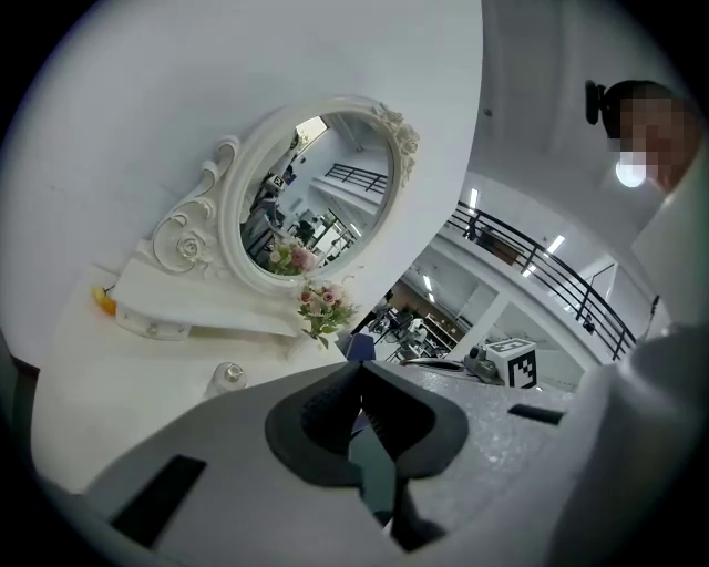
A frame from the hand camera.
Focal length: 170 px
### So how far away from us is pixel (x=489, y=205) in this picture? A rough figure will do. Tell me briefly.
Roughly 2792 millimeters.

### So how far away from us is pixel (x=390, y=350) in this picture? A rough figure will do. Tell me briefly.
Roughly 4014 millimeters.

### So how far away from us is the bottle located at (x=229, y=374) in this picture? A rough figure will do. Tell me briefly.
Roughly 237 millimeters.

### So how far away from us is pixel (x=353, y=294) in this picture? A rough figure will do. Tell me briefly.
Roughly 814 millimeters.

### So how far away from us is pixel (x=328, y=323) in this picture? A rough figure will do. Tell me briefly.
Roughly 499 millimeters.

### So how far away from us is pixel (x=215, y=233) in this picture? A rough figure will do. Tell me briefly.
Roughly 299 millimeters.

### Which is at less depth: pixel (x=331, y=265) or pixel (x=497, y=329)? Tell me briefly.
Pixel (x=331, y=265) is in front.

